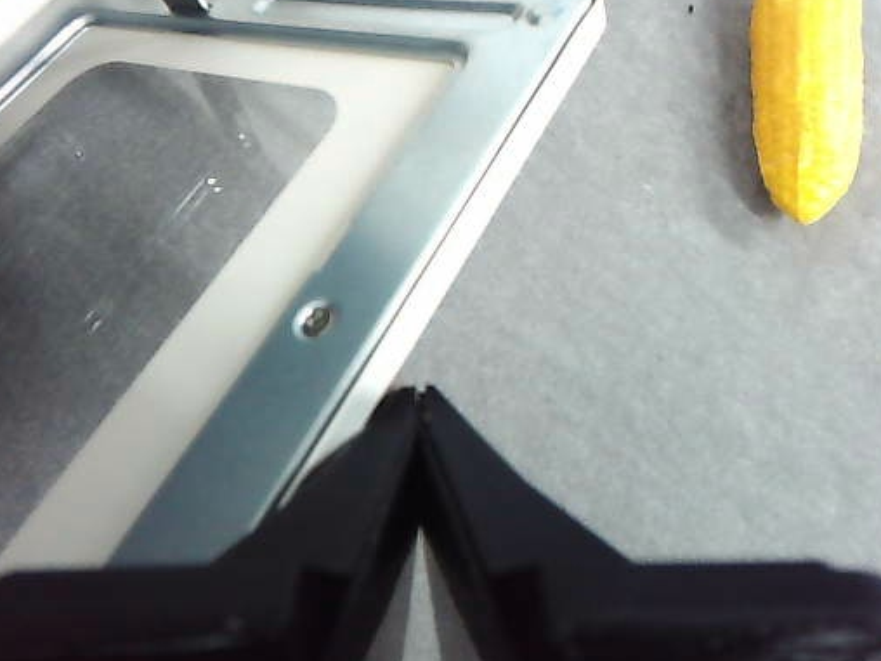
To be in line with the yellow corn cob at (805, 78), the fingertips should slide 16 cm right.
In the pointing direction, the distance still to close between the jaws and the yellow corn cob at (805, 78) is 23 cm.
